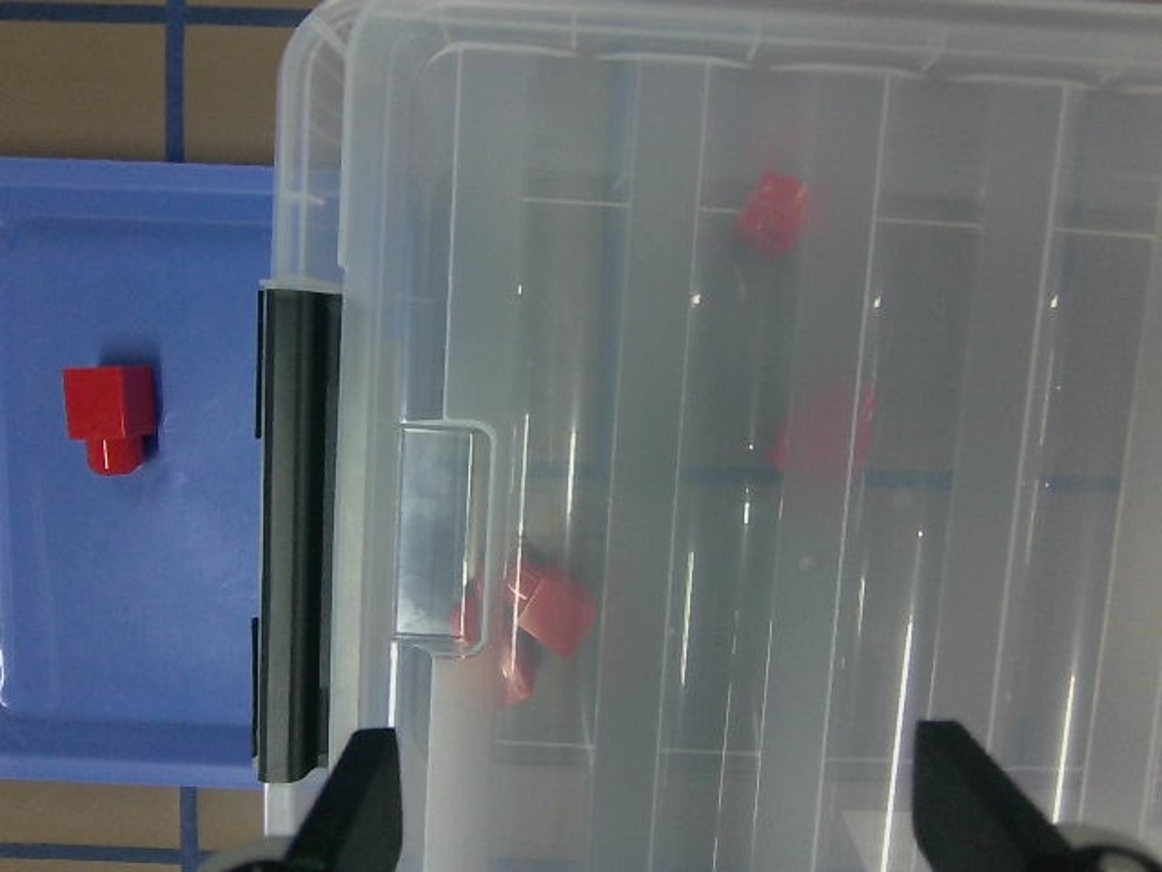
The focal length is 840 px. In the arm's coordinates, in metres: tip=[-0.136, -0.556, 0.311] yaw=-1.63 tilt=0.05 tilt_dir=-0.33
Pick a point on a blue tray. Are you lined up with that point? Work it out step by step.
Blue tray: at (109, 616)
Spot straight below the gripper: (604, 507)
Offset right in the image ≈ -0.281 m
Offset up in the image ≈ -0.058 m
Image right, in the arm's axes = (cos(yaw), sin(yaw)) = (cos(-1.63), sin(-1.63)) = (-0.059, -0.998)
Image up, in the arm's axes = (-sin(yaw), cos(yaw)) = (0.998, -0.059)
Move = offset right × image right + offset up × image up = -0.281 × (-0.059, -0.998) + (-0.058) × (0.998, -0.059) = (-0.041, 0.284) m
New position = tip + move = (-0.136, -0.556) + (-0.041, 0.284) = (-0.177, -0.272) m
Distance to move = √((-0.041)² + 0.284²) = 0.287 m
Lined up (within 0.02 m)? 0.287 ≥ 0.02, so no
